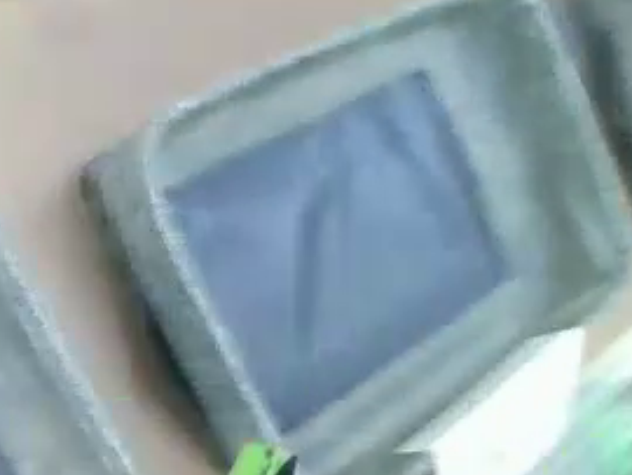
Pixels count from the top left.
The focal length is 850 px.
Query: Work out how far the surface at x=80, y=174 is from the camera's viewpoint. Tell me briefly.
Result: Approximately 0.463 m.
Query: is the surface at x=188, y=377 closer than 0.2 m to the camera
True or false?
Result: False.
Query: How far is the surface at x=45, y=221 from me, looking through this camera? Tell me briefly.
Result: Approximately 0.450 m.
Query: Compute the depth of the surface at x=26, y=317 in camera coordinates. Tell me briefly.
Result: 0.347 m from the camera.
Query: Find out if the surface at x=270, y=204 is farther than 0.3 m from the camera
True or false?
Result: True.
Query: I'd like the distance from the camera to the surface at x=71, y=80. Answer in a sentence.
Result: It's roughly 0.468 m from the lens.
